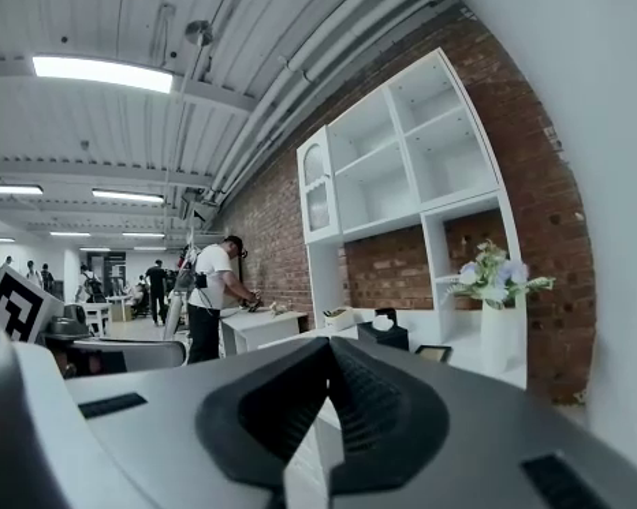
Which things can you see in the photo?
There are black gripper fingers, a white shelf unit, a vase of flowers, a brick wall, ceiling lights, white tables and several people.

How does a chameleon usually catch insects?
It shoots out its long, sticky tongue to grab them.

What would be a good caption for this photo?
A gripper's view of a workshop-like room with white furniture along a brick wall.

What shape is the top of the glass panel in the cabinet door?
Rounded, like an arch

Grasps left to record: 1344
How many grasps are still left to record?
1344 grasps

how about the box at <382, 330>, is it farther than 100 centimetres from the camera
nope

